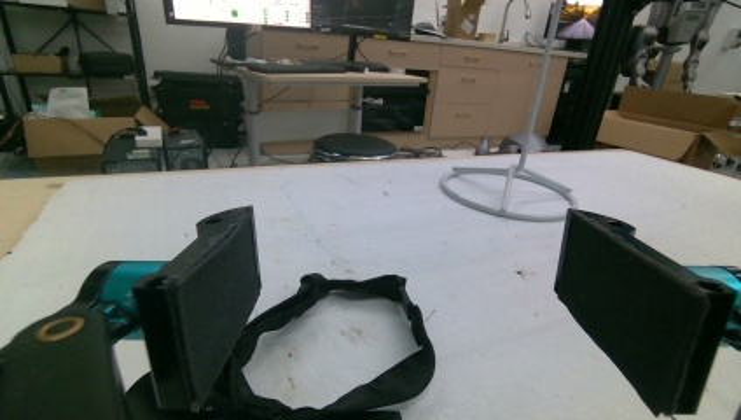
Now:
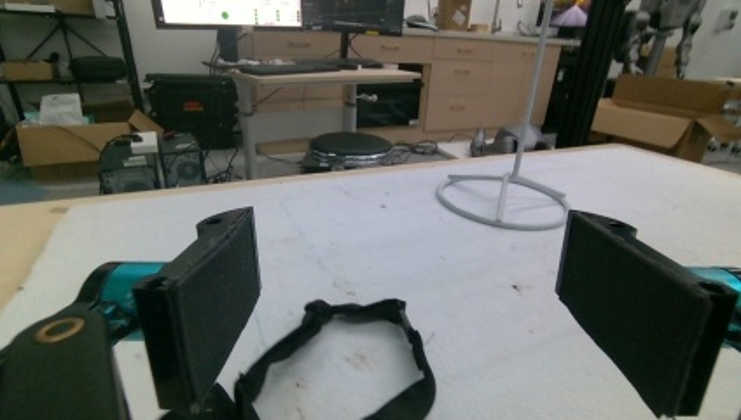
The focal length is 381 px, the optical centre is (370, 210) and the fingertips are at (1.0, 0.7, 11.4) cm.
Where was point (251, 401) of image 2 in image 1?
[240, 366]
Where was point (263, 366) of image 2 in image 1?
[253, 335]
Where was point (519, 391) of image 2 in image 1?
[523, 370]
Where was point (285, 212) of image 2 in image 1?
[286, 195]
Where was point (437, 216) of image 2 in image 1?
[441, 204]
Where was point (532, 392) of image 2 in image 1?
[536, 372]
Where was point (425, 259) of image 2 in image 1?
[427, 243]
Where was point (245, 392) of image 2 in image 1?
[234, 357]
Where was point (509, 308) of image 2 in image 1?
[513, 292]
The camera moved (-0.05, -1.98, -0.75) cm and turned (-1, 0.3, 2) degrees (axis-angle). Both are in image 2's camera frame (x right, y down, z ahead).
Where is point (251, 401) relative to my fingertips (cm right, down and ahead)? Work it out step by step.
In image 1: (240, 366)
Lens distortion: small
Without the rotation = (240, 366) rotated by (1, -0.3, -2) degrees = (244, 363)
Shift in y = 363 - 401 = -38 px
Pixels from centre = 363 - 210 = 153 px
Depth = (focal length · move down - pixels from centre · move ahead) / shift = (381 · (-1.98) - 153 · (-0.75)) / (-38) = (-754.38 - (-114.75)) / (-38) = -639.63 / (-38) = 16.8 cm
Right of the camera = (x - centre x) · depth / focal length = (251 - 370) · 16.8 / 381 = -5.2 cm
Down from the camera = (y - centre y) · depth / focal length = (401 - 210) · 16.8 / 381 = 8.4 cm
Offset = (right, down, depth) - fingertips = (-5.2, 8.4, 16.8) - (1.0, 0.7, 11.4) = (-6.2, 7.7, 5.4) cm
Between the fingers? no
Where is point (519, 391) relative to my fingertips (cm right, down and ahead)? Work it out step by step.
In image 1: (523, 370)
Lens distortion: small
Without the rotation = (523, 370) rotated by (1, -0.3, -2) degrees = (525, 357)
Shift in y = 357 - 391 = -34 px
Pixels from centre = 357 - 210 = 147 px
Depth = (focal length · move down - pixels from centre · move ahead) / shift = (381 · (-1.98) - 147 · (-0.75)) / (-34) = (-754.38 - (-110.25)) / (-34) = -644.13 / (-34) = 18.9 cm
Right of the camera ≈ 7.5 cm
Down from the camera ≈ 9.1 cm
Offset = (right, down, depth) - fingertips = (7.5, 9.1, 18.9) - (1.0, 0.7, 11.4) = (6.5, 8.4, 7.5) cm
Between the fingers? no
